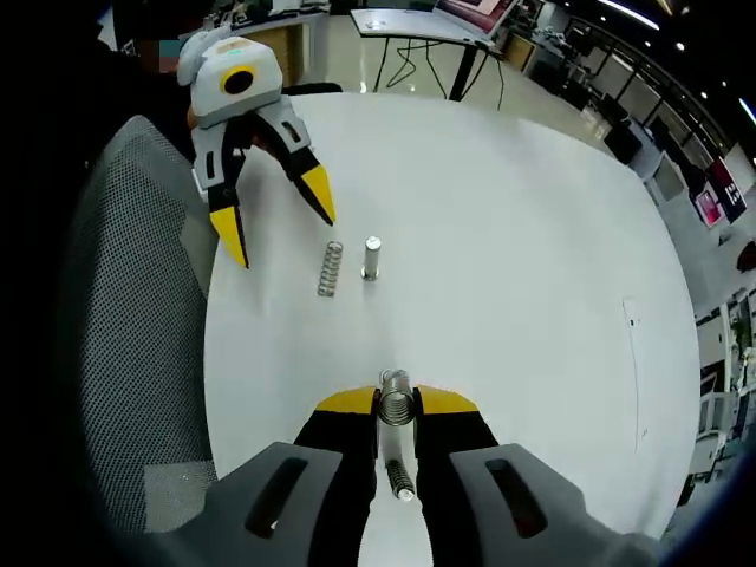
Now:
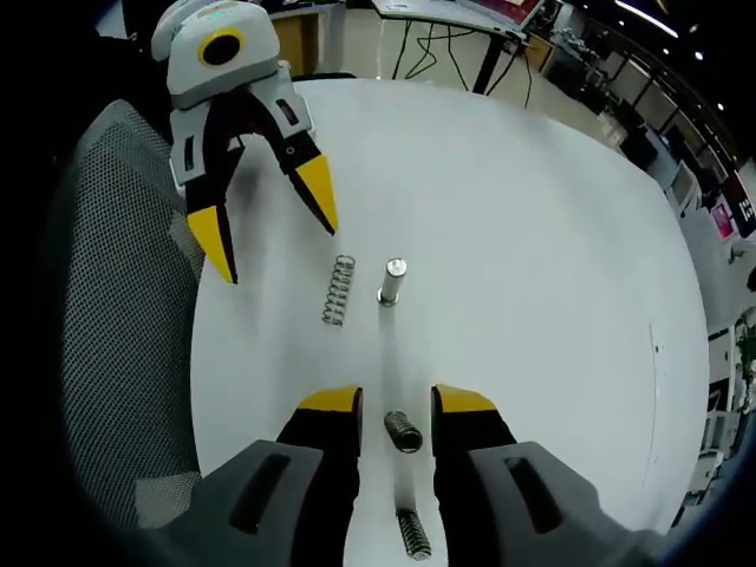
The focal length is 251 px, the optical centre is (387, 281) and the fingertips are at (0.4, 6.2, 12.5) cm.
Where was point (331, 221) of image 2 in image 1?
[330, 216]
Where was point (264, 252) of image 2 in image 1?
[269, 244]
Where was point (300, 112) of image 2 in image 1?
[301, 132]
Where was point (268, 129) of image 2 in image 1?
[275, 145]
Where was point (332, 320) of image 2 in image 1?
[325, 293]
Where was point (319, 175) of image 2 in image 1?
[320, 181]
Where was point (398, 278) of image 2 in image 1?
[375, 252]
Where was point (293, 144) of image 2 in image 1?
[298, 158]
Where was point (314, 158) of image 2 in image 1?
[315, 168]
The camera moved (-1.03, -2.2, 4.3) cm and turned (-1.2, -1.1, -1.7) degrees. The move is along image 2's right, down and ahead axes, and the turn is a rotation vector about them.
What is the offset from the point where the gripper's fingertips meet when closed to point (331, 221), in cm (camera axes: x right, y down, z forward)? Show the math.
Match in image 1: (330, 216)
Lens distortion: too large to triangulate
Depth ~ 14.8 cm
Right of the camera = (x - centre x) * depth / focal length = (331 - 387) * 14.8 / 251 = -3.3 cm
Down from the camera = (y - centre y) * depth / focal length = (221 - 281) * 14.8 / 251 = -3.5 cm
Offset = (right, down, depth) - fingertips = (-3.3, -3.5, 14.8) - (0.4, 6.2, 12.5) = (-3.7, -9.7, 2.3) cm
Would closing now pinch that exact spot? no
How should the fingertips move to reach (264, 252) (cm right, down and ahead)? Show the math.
Match in image 1: (269, 244)
Lens distortion: too large to triangulate
Depth ~ 19.8 cm
Right of the camera ~ -10.7 cm
Down from the camera ~ -2.5 cm
Offset = (right, down, depth) - fingertips = (-10.7, -2.5, 19.8) - (0.4, 6.2, 12.5) = (-11.1, -8.7, 7.3) cm
Would closing now pinch that exact spot? no
